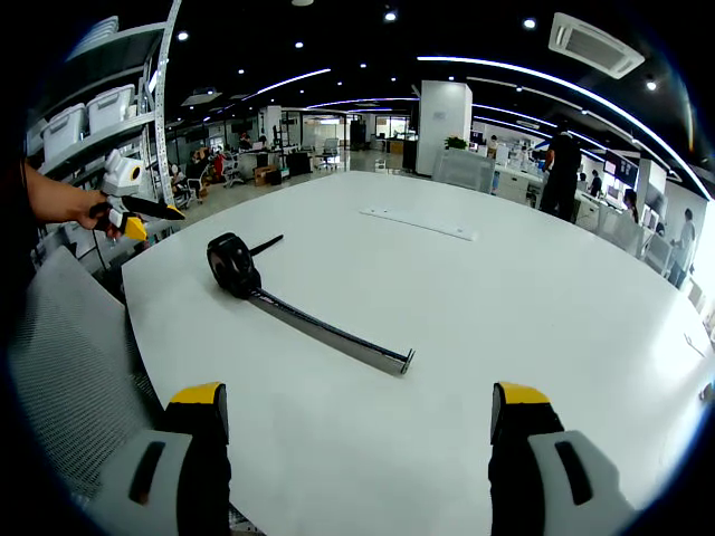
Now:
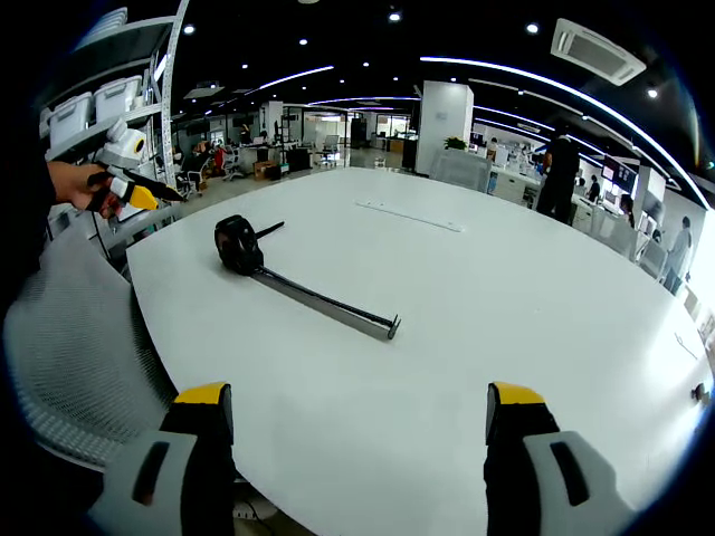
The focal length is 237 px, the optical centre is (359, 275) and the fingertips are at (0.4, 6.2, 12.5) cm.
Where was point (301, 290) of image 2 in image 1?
[300, 317]
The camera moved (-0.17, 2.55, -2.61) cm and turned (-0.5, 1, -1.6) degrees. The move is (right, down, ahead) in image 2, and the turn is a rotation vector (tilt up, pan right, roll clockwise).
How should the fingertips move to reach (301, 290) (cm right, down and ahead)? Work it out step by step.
Same point in image 1: (300, 317)
Lens distortion: small
Without the rotation = (300, 317) rotated by (0.5, -1, 1.6) degrees = (295, 313)
Disparity in y = 313 - 290 = 23 px
Pixels from centre = 313 - 275 = 38 px
Depth = (focal length * move down - pixels from centre * move ahead) / disparity = (237 * 2.55 - 38 * (-2.61)) / 23 = (604.35 - (-99.18)) / 23 = 703.53 / 23 = 30.6 cm
Right of the camera ~ -7.7 cm
Down from the camera ~ 2.0 cm
Offset = (right, down, depth) - fingertips = (-7.7, 2.0, 30.6) - (0.4, 6.2, 12.5) = (-8.1, -4.2, 18.1) cm
Between the fingers? no
